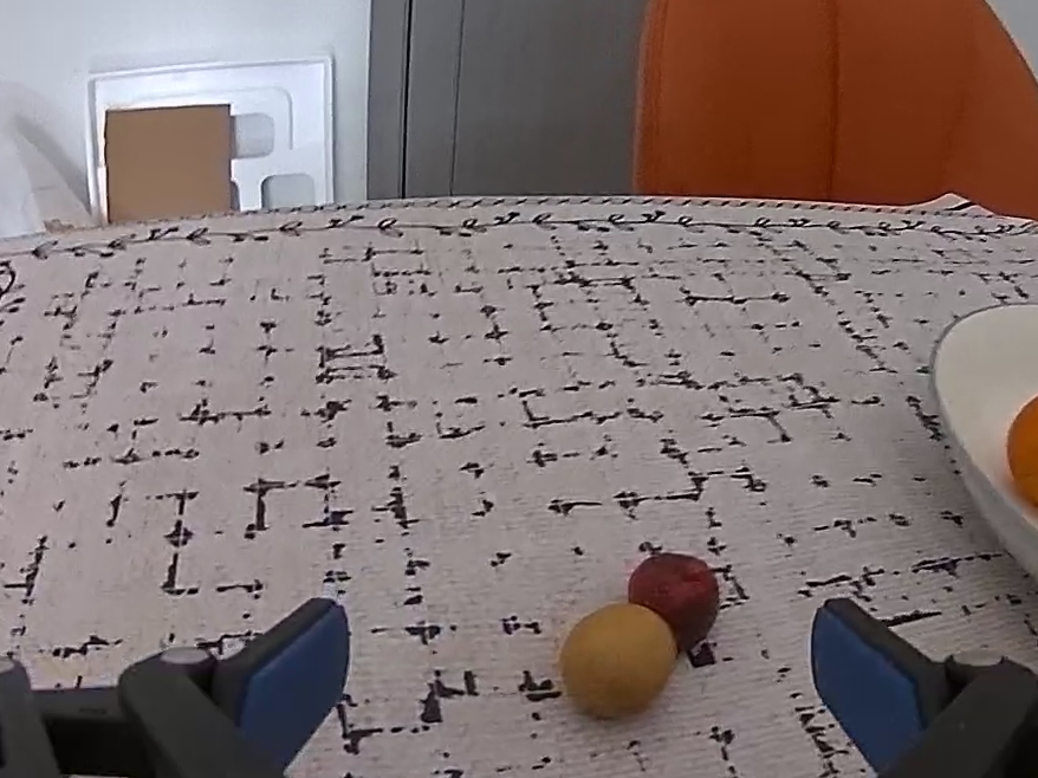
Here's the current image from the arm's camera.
To grasp the yellow round fruit @ 616,657, what opening width is needed?
A. 0.014 m
B. 0.026 m
C. 0.084 m
D. 0.047 m
Answer: B. 0.026 m
Which one's further back, the white plate @ 997,358 or the small red fruit @ 668,583?
A. the small red fruit
B. the white plate
Answer: B. the white plate
